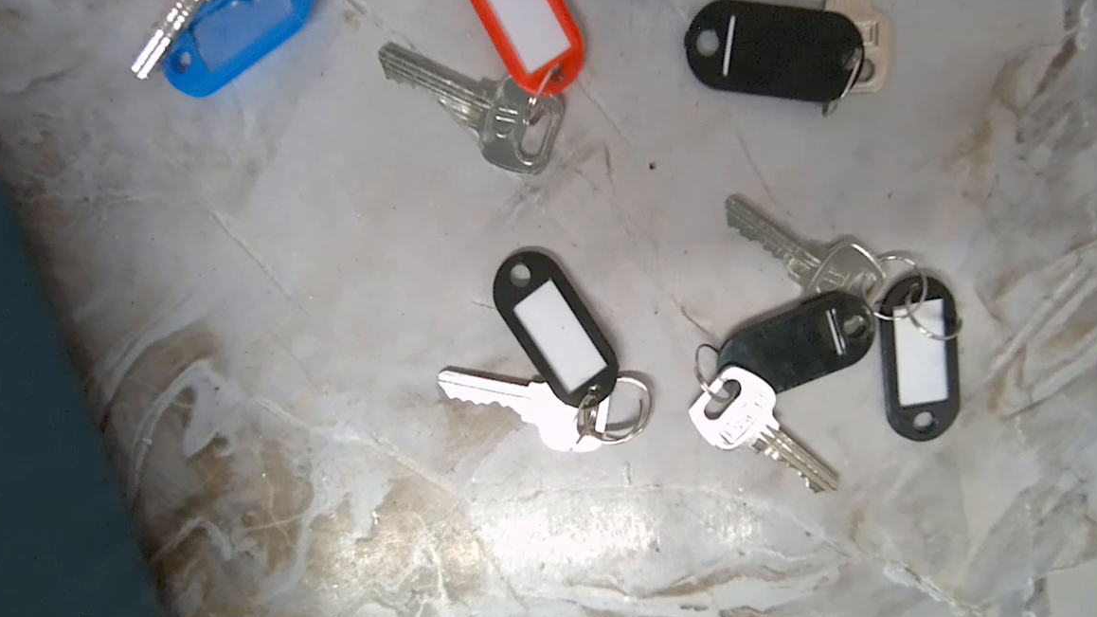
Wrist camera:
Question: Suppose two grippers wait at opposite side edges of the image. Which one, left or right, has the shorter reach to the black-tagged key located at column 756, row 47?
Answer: Right.

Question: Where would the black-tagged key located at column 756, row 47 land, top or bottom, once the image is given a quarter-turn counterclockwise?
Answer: Top.

